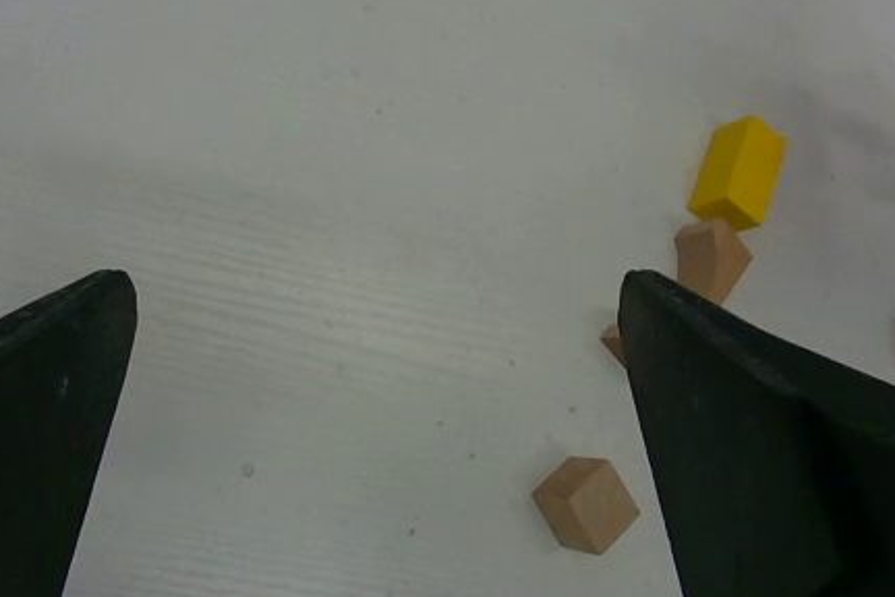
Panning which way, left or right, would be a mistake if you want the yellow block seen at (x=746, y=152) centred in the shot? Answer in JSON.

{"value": "left"}

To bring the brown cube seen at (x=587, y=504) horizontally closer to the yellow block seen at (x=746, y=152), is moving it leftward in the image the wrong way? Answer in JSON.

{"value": "yes"}

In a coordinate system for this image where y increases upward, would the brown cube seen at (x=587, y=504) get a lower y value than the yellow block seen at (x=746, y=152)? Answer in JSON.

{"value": "yes"}

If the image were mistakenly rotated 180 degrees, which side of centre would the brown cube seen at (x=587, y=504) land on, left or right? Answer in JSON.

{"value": "left"}

